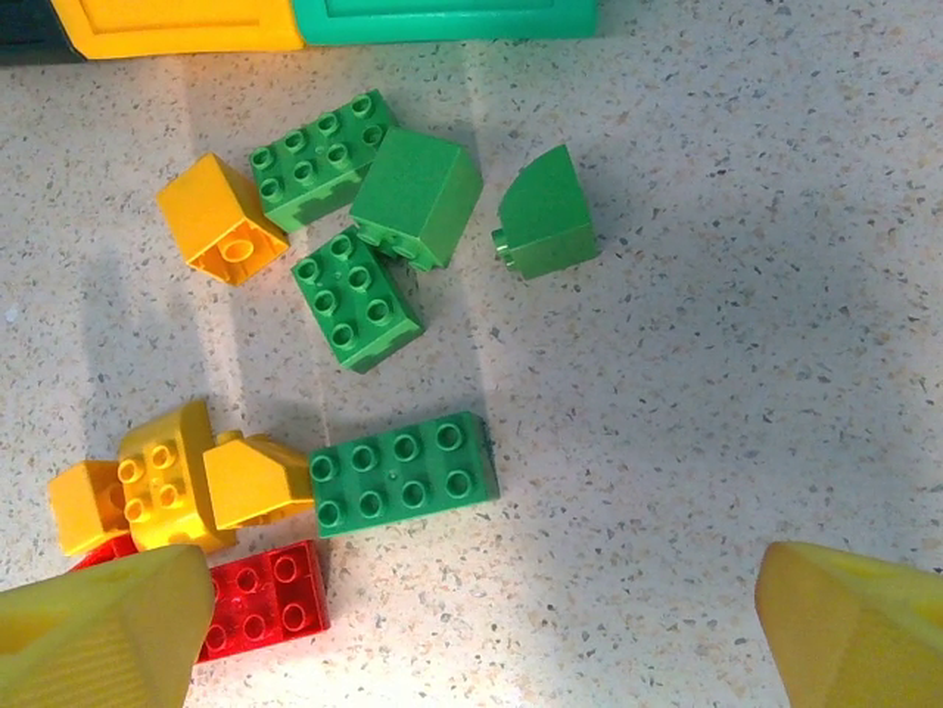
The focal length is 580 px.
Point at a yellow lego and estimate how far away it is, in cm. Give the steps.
Position in the image: (224, 235)
Opposite edges: (180, 250), (256, 195)
Span in the image = sqrt((256 - 180)^2 + (250 - 195)^2) = 94 px
Actual span: about 3.9 cm
Distance from the camera = focal length * actual span / span in the image = 580 * 3.9 / 94 = 24.1 cm
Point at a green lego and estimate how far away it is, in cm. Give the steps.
Position in the image: (428, 468)
Opposite edges: (390, 432), (411, 518)
Span in the image = sqrt((411 - 390)^2 + (518 - 432)^2) = 89 px
Actual span: about 3.0 cm
Distance from the camera = focal length * actual span / span in the image = 580 * 3.0 / 89 = 19.6 cm
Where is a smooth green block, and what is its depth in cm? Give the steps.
Position in the image: (414, 205)
Opposite edges: (369, 173), (467, 222)
Span in the image = sqrt((467 - 369)^2 + (222 - 173)^2) = 110 px
Actual span: about 4.2 cm
Distance from the camera = focal length * actual span / span in the image = 580 * 4.2 / 110 = 22.1 cm
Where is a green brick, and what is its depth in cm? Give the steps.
Position in the image: (364, 317)
Opposite edges: (318, 250), (388, 355)
Span in the image = sqrt((388 - 318)^2 + (355 - 250)^2) = 126 px
Actual span: about 5.0 cm
Distance from the camera = focal length * actual span / span in the image = 580 * 5.0 / 126 = 23.0 cm
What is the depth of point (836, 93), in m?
0.207
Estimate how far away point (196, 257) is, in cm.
22.9
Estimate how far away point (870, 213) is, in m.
0.196
